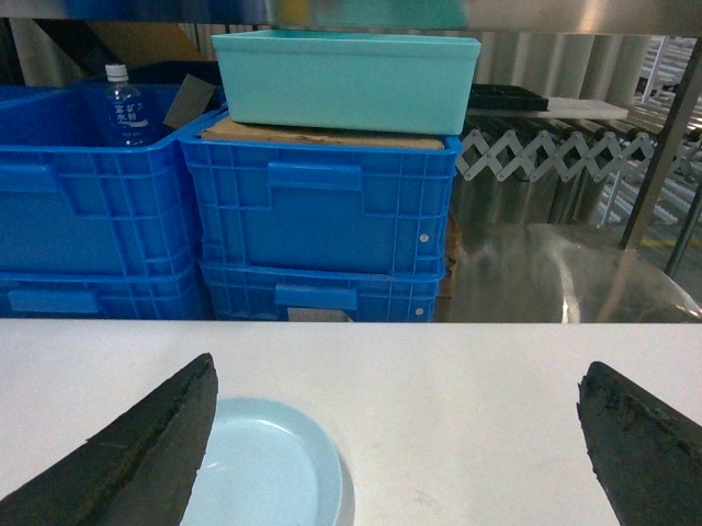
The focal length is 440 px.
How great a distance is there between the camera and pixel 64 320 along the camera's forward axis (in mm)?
532

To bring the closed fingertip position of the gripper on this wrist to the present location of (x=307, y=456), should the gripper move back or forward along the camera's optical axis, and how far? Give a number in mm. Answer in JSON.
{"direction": "forward", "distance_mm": 270}

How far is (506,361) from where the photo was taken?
1.621 feet

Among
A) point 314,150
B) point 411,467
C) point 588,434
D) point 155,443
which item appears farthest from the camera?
point 314,150

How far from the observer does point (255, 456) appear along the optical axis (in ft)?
1.22

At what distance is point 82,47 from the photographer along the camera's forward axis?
1198mm

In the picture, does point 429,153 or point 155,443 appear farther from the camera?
point 429,153

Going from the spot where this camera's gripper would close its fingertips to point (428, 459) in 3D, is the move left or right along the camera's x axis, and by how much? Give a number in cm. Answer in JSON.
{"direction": "right", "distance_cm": 5.1}

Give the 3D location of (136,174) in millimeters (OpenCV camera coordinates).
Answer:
(-233, -103, 459)

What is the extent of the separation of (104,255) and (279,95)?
281 millimetres

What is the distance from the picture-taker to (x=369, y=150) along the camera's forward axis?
1.542ft

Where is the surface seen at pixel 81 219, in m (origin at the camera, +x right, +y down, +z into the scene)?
(-0.308, -0.059, 0.485)

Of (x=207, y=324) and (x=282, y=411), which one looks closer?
(x=282, y=411)

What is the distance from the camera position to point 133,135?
2.494ft

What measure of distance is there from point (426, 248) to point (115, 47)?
47.30 inches

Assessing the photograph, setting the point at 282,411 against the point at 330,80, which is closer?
the point at 282,411

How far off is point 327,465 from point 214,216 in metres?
0.32

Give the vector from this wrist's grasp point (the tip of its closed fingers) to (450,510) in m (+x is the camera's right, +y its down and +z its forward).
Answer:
(0.062, 0.160, 0.235)

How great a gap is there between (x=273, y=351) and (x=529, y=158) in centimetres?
101.5

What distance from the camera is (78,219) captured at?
0.48 m

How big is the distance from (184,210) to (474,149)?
933 millimetres

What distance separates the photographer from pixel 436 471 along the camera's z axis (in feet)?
1.20

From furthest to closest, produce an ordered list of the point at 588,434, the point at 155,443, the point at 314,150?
the point at 314,150, the point at 588,434, the point at 155,443

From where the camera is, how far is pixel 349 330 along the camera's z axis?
0.53 metres

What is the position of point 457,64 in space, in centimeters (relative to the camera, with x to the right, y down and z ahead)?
(11.2, -23.5, 49.1)

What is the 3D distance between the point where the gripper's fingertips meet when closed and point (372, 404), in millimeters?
345
